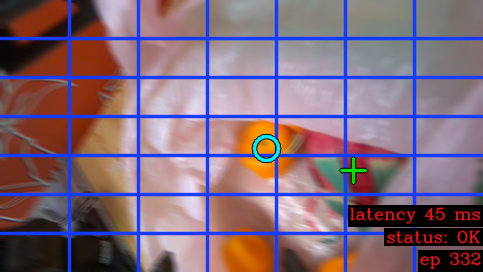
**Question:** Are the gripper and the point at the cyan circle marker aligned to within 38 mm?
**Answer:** no

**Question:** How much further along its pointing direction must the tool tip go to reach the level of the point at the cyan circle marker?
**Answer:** About 156 mm along the axis.

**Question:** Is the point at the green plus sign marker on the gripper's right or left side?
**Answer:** right

